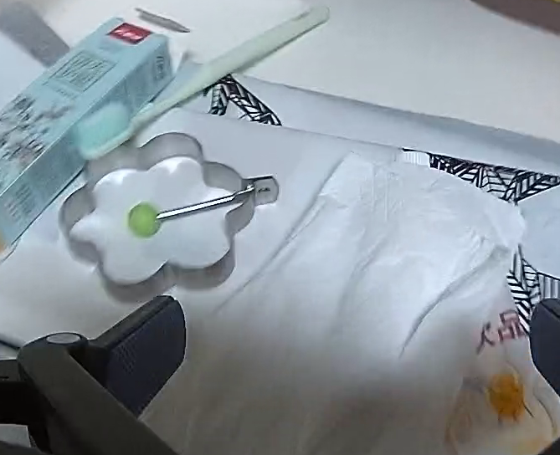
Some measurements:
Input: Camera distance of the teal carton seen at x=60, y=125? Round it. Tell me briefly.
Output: About 0.28 meters.
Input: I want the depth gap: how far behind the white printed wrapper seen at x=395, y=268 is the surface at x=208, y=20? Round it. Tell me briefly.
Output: 0.13 meters more distance.
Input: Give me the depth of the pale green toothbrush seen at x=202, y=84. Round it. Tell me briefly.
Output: 0.34 meters.
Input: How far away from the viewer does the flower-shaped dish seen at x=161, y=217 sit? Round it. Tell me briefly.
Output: Estimated at 0.28 meters.
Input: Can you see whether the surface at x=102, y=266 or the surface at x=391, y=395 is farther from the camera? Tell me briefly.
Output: I'd go with the surface at x=102, y=266.
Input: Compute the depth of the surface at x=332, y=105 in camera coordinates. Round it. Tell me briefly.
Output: It's about 0.32 meters away.
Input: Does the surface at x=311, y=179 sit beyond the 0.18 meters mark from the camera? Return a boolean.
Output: True
